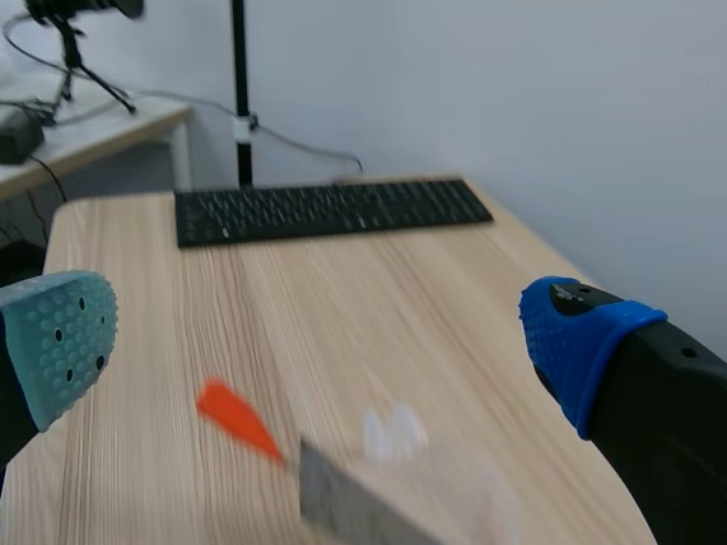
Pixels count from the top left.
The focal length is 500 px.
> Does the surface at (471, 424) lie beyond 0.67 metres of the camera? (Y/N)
N
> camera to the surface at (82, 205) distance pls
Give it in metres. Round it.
0.63 metres
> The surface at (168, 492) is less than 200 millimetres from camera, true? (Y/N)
N
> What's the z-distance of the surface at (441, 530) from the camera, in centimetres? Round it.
33 centimetres
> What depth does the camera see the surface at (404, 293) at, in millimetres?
544 millimetres
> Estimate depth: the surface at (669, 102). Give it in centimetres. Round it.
65 centimetres
